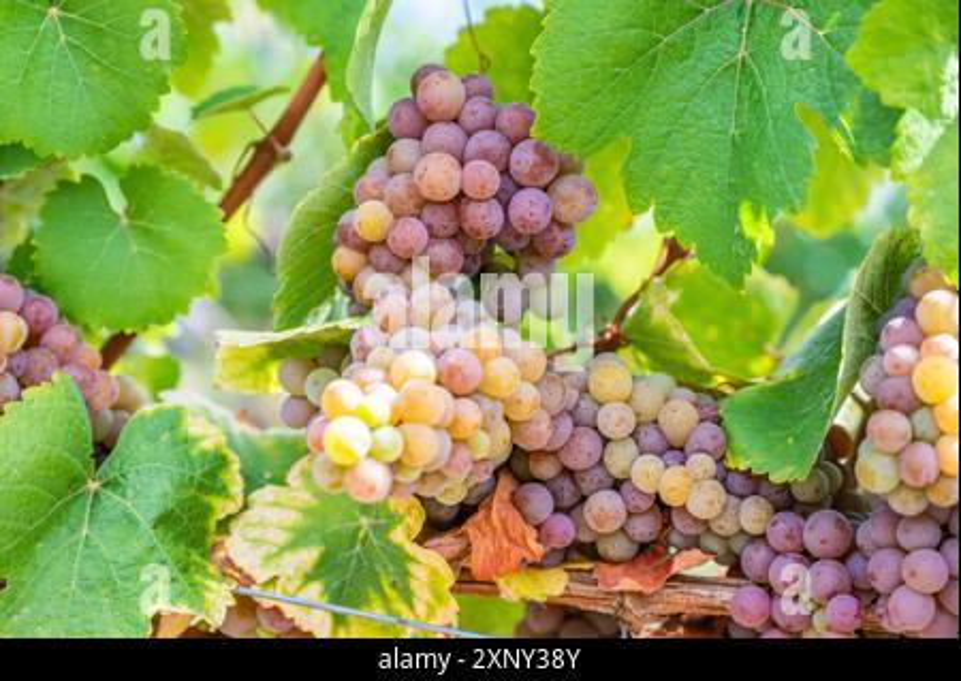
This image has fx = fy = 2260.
[INFO] the cluster of pale green grapes @ (417, 400) compared to the vine stem @ (250, 173), nearer: cluster of pale green grapes
[INFO] breadth of the vine stem @ (250, 173) (mm): 9
[INFO] the bunch of ripe grapes @ (639, 470) end-to-end length (mm): 103
[INFO] gripper opening for the cluster of pale green grapes @ (417, 400) (mm): 73
[INFO] the bunch of ripe grapes @ (639, 470) physical width (mm): 61
